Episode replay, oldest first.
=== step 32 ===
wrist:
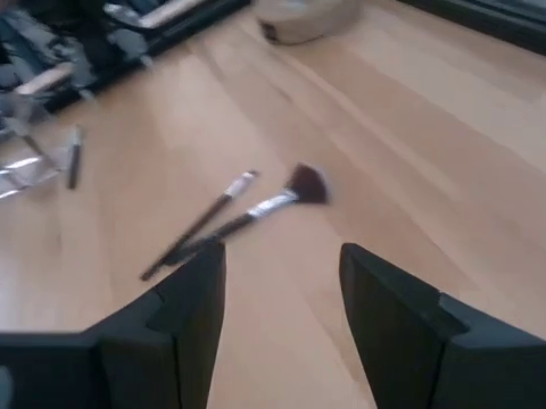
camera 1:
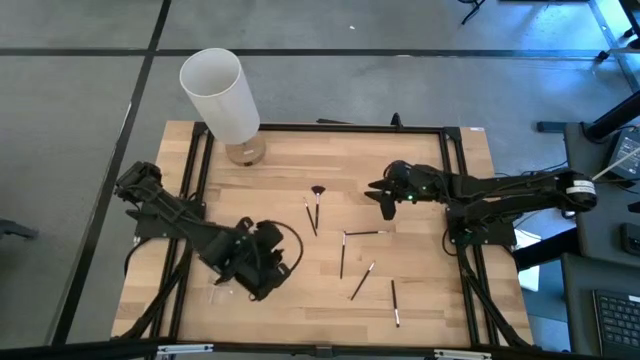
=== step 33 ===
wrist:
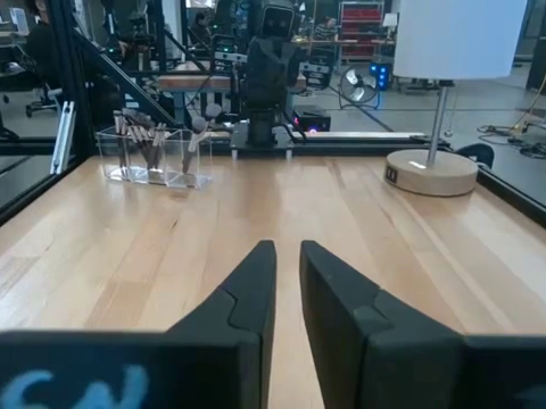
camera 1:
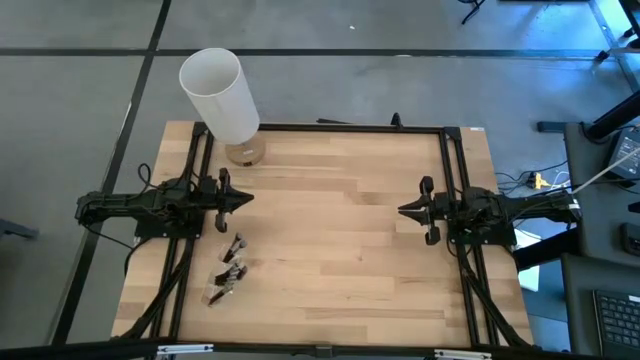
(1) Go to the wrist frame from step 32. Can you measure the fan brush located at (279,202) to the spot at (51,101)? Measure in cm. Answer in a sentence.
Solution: That's roughly 45.3 cm.
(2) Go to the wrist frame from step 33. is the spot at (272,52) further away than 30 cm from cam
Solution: Yes.
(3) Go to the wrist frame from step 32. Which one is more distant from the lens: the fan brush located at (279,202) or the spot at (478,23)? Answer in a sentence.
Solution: The spot at (478,23) is the more distant one.
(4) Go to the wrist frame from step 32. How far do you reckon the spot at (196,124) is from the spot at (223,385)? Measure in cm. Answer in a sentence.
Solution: It's about 29.2 cm.
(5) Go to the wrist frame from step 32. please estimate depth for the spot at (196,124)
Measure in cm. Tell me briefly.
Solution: Looks like 43.0 cm.
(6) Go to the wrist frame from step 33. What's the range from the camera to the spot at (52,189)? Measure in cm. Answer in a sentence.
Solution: The spot at (52,189) sits about 57.6 cm away.
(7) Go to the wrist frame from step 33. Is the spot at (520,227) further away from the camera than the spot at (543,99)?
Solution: No.
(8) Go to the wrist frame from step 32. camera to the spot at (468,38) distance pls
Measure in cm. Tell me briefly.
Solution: Estimated at 38.4 cm.
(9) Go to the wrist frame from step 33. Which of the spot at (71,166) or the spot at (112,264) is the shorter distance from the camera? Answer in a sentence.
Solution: That would be the spot at (112,264).
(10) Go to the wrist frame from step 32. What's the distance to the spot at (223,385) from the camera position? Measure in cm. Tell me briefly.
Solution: Somewhere near 23.9 cm.
